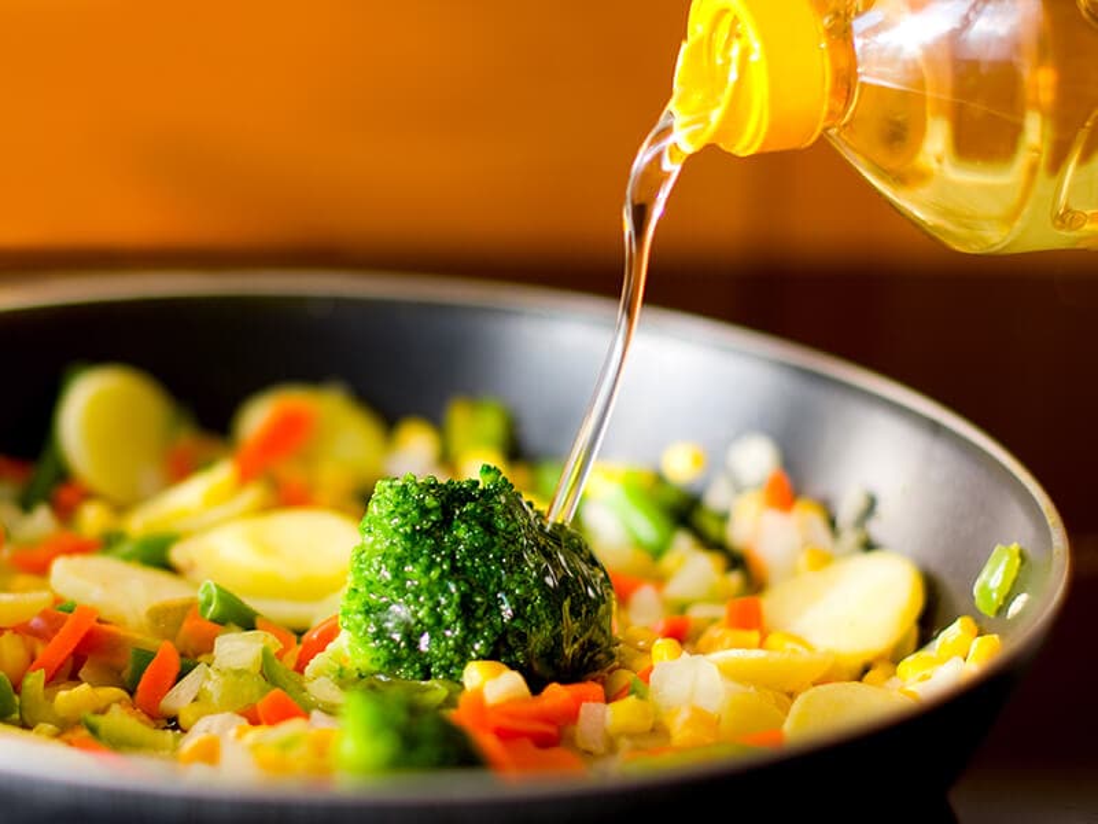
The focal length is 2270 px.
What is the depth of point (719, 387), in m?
0.50
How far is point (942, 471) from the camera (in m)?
0.45
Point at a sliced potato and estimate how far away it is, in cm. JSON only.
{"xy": [273, 555], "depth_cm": 46.3}
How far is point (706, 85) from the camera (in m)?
0.42
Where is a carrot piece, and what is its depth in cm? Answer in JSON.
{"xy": [51, 551], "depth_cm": 46.9}
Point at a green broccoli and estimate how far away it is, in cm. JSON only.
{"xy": [472, 585], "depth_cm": 40.1}
